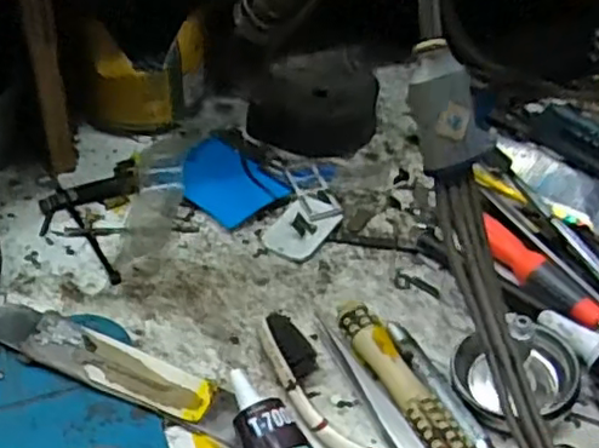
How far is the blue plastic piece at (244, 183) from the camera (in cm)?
34.9
